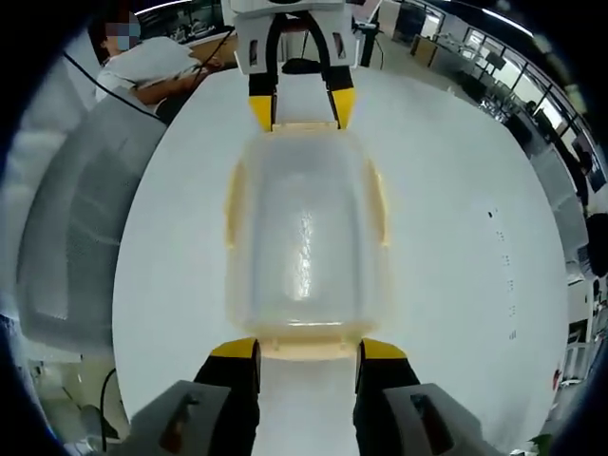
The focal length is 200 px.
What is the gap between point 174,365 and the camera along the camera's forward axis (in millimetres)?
156

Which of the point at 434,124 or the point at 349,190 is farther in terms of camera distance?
the point at 434,124

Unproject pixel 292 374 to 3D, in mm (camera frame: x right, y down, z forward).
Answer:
(-13, 127, 162)

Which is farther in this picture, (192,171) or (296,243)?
(192,171)

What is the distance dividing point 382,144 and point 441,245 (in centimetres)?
17.1

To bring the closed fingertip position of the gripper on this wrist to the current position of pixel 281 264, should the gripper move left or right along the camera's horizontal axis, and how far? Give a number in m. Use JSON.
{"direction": "left", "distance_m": 0.035}

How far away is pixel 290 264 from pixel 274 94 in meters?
0.165

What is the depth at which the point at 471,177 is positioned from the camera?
25.7 centimetres

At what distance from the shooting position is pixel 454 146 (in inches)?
11.13

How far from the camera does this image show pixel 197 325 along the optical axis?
0.573 feet

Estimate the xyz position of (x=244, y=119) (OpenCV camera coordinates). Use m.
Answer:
(-0.103, -0.210, 0.281)

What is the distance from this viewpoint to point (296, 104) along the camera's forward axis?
0.296m

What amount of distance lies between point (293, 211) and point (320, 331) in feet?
0.425

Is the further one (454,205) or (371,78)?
(371,78)

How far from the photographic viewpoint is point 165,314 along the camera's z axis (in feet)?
0.575

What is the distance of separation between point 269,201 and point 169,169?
185 millimetres

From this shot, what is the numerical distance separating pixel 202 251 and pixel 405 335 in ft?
0.780

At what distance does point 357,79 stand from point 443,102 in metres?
0.267

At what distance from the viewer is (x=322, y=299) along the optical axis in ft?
0.619

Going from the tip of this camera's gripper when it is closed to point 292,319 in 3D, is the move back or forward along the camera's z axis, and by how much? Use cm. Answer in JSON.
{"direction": "forward", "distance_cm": 5.4}

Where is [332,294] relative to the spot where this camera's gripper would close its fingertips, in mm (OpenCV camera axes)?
(15, -4, 62)

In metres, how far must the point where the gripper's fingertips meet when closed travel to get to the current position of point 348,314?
0.065

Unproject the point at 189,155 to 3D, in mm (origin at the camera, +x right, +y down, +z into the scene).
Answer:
(-181, -137, 253)

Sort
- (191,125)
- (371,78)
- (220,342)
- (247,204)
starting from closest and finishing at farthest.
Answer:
1. (220,342)
2. (247,204)
3. (191,125)
4. (371,78)

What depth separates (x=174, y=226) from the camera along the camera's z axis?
0.212 metres

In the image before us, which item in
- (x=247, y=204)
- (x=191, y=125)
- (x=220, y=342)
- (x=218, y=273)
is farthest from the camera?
(x=191, y=125)

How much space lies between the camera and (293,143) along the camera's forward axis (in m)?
0.257
